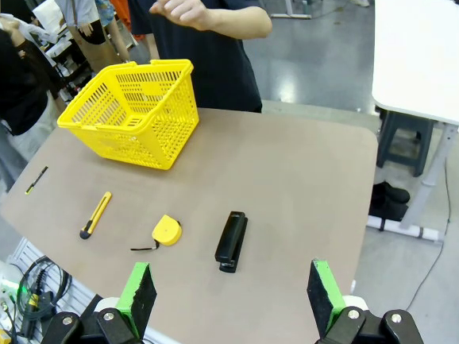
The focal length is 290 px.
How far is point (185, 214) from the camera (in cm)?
64.4
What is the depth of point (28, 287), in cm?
78.3
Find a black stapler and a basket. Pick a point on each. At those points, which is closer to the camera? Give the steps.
Black stapler: at (232, 237), depth ≈ 53.3 cm
Basket: at (105, 114), depth ≈ 83.4 cm
Depths: 53.3 < 83.4
Answer: black stapler
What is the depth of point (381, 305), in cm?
117.2
